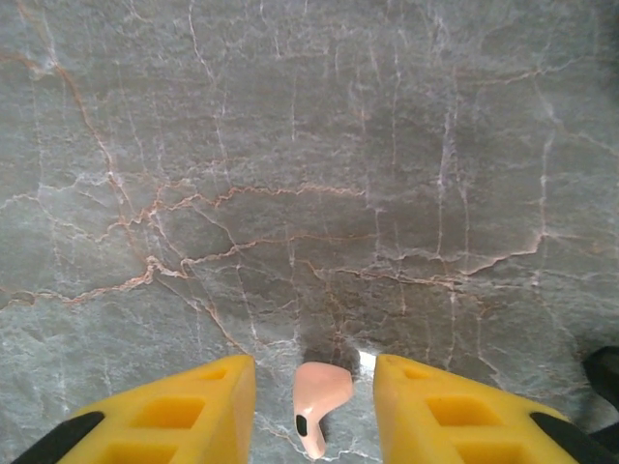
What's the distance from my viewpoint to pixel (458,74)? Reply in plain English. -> Around 83 mm.
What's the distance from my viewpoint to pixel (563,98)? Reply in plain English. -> Around 78 mm.
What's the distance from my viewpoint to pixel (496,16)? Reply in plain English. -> Around 78 mm.
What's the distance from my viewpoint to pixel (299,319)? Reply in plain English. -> Around 106 mm.
